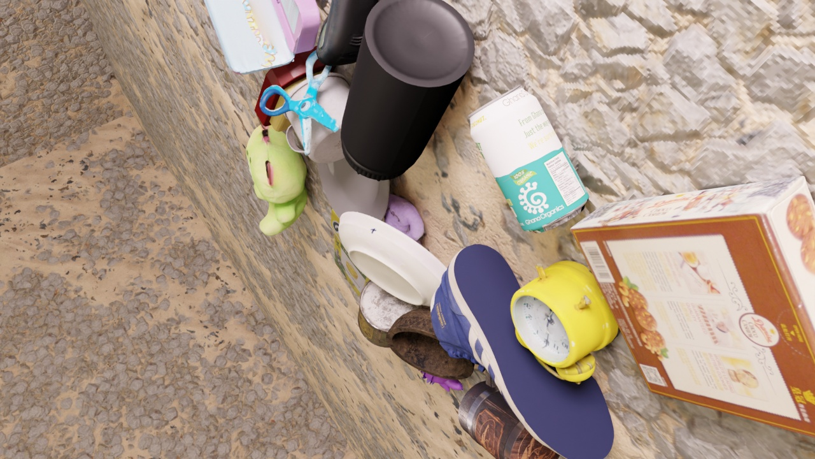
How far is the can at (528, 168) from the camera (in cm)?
43.5
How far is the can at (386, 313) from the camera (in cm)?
85.7
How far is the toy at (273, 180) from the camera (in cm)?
100.0
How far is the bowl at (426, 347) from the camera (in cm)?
77.3
